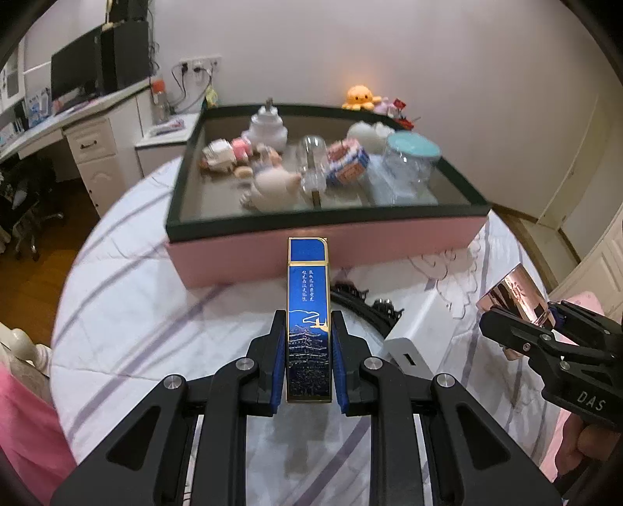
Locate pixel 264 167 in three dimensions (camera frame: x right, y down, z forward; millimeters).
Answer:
(-34, -73, 189)

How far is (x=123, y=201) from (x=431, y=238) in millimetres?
318

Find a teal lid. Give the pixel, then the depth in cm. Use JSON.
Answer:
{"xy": [413, 144], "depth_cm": 20.8}

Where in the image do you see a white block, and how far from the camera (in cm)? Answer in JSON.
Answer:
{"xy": [421, 331], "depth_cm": 12.4}

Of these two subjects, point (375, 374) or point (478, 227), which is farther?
point (478, 227)

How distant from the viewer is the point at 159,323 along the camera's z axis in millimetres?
133

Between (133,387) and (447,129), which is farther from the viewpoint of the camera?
(447,129)

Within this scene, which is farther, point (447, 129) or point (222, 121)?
point (447, 129)

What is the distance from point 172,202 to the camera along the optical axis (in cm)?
13.1

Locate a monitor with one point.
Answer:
(78, 74)

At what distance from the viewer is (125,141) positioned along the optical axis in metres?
0.771

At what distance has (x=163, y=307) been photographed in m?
0.141

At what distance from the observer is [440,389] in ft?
0.204

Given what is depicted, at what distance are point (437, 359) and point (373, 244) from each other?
0.306 feet

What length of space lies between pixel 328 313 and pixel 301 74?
1.353 metres

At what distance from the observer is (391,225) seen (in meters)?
0.159

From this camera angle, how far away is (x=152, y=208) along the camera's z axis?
0.201 m

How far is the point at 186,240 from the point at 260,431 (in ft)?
0.376

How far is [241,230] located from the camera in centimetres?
13.1

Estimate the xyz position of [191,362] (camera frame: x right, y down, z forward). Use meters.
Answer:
(-0.068, 0.064, 0.122)
